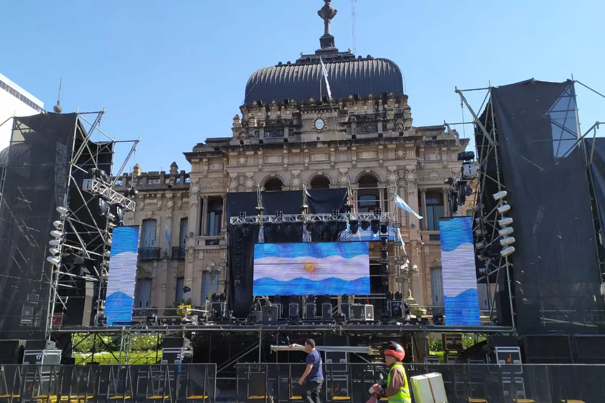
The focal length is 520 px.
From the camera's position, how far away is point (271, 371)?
11.8 m

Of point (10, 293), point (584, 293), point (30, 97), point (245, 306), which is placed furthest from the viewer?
point (30, 97)

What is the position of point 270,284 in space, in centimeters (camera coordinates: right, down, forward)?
(-138, 357, 2243)

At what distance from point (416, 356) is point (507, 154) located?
349 inches

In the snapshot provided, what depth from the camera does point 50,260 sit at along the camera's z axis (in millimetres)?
17842

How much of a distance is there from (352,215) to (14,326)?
46.4 ft

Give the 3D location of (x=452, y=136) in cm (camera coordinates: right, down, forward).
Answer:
(752, -327, 2630)

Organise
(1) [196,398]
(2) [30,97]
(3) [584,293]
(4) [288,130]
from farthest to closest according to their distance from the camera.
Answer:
1. (2) [30,97]
2. (4) [288,130]
3. (3) [584,293]
4. (1) [196,398]

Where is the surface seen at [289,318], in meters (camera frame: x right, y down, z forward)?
(-0.51, 4.69, 21.00)

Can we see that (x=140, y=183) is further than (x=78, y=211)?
Yes

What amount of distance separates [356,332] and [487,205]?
21.4 ft

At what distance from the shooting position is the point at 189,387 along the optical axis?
1191 centimetres

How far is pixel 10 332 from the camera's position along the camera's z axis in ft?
57.0

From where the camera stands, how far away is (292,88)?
3422 centimetres

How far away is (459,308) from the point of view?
57.2 ft

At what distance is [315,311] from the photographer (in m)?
23.7

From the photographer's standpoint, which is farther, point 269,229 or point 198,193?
point 198,193

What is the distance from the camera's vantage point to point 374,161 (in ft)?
97.4

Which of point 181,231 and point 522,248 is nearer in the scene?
point 522,248

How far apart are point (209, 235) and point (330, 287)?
1203cm

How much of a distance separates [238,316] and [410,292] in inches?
339

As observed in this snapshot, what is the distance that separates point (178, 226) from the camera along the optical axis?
1340 inches

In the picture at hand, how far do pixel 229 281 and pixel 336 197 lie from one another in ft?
22.1
